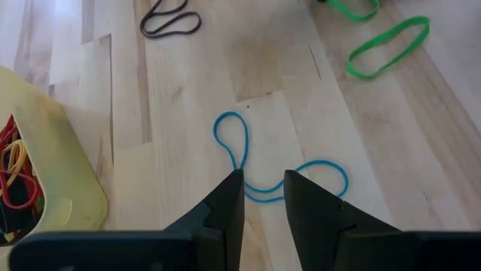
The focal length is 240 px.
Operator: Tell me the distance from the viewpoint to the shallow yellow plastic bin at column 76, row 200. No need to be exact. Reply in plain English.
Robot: Relative to the camera, the shallow yellow plastic bin sits at a depth of 7 in.
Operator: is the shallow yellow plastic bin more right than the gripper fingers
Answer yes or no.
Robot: No.
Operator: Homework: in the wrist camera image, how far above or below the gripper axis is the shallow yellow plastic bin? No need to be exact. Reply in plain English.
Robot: The vertical component of the shallow yellow plastic bin's offset from the gripper axis, in the wrist image, is 2 in down.
